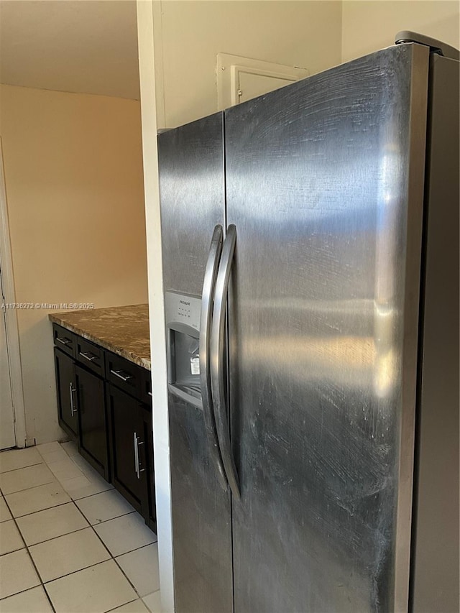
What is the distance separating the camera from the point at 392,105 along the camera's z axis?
837 millimetres

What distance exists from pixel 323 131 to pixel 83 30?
6.20 ft

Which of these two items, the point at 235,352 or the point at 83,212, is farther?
the point at 83,212

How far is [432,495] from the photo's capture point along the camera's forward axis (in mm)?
974

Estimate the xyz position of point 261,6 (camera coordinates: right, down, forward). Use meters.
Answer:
(0.11, -1.03, 1.71)

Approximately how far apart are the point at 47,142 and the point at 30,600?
2733 mm

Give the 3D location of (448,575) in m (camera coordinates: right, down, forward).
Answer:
(0.45, 0.56, 1.04)

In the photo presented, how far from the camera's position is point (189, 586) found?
168cm

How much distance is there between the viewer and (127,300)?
3.87 meters

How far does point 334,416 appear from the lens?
101 centimetres

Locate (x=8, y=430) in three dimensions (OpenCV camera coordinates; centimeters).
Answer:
(-156, 88, 354)

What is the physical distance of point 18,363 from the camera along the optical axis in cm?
349

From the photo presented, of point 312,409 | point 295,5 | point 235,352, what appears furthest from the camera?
point 295,5

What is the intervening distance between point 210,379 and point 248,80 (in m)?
1.04

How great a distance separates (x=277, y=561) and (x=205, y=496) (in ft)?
1.16

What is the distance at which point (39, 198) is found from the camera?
11.3 feet

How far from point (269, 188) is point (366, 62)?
33cm

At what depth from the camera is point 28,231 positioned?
3.44 meters

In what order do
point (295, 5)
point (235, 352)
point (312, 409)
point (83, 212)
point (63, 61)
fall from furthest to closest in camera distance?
point (83, 212)
point (63, 61)
point (295, 5)
point (235, 352)
point (312, 409)

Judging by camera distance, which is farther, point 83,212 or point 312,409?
point 83,212

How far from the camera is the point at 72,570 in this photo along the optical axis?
2.28 m

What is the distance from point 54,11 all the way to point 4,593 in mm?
2492
